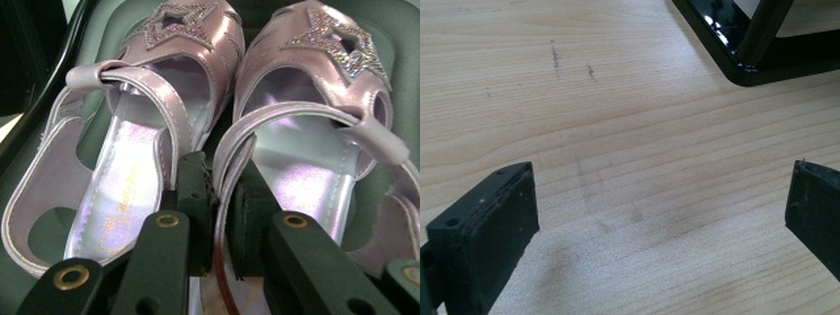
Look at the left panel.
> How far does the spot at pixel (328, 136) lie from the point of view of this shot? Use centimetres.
10.8 cm
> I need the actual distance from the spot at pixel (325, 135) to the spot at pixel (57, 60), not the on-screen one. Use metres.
0.190 m
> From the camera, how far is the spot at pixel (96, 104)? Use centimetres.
19.3 cm
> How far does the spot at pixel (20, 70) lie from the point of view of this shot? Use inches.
43.5 in
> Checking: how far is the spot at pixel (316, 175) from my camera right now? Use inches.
4.4 in
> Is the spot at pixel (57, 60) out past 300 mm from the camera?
no
